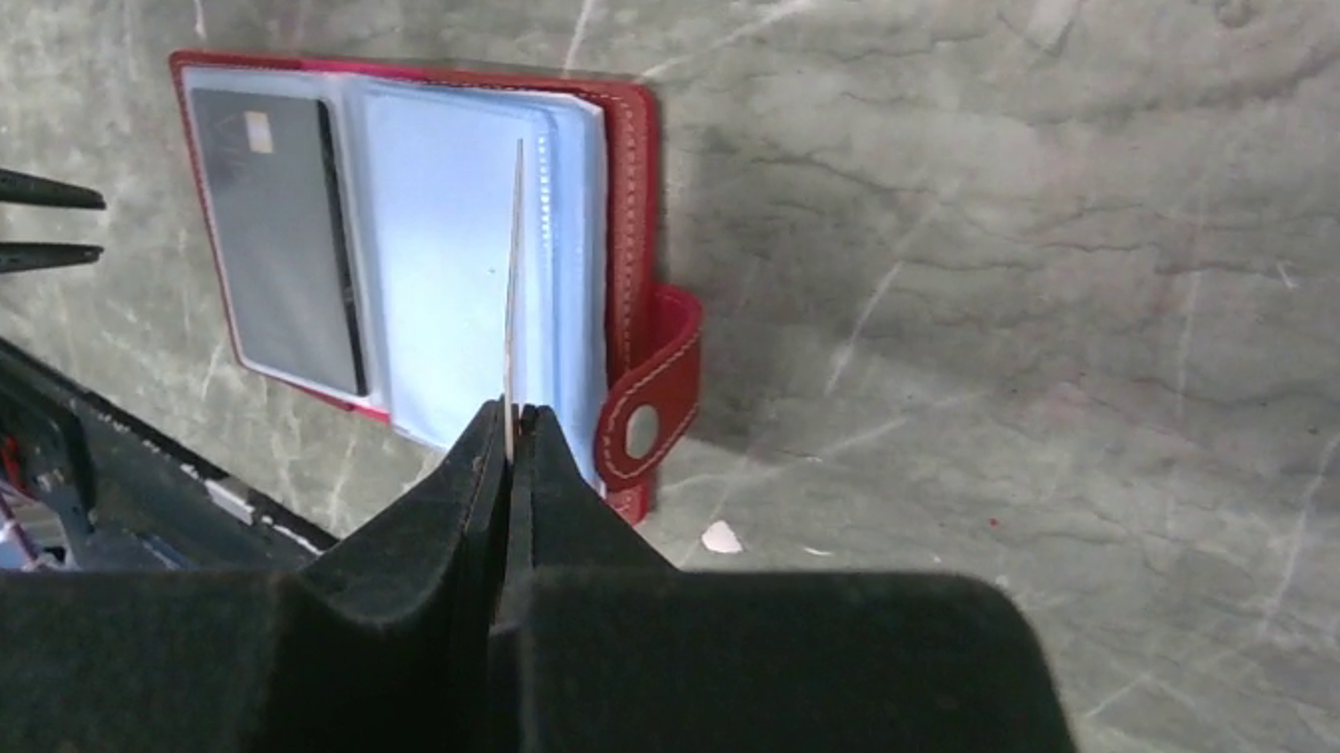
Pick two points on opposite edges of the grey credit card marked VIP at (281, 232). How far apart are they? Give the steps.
Real span ~ 8.5 cm
Endpoints: (257, 94), (308, 380)
Span in pixels = sqrt((308 - 257)**2 + (380 - 94)**2) = 291 px
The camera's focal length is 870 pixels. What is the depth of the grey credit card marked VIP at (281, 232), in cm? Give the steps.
Depth = focal length * real span / span in pixels = 870 * 8.5 / 291 = 25.4 cm
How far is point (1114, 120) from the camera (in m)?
0.12
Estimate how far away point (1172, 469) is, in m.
0.14
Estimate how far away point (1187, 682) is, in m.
0.15
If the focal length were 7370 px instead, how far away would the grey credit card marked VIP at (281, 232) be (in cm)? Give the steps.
Depth = focal length * real span / span in pixels = 7370 * 8.5 / 291 = 215.3 cm
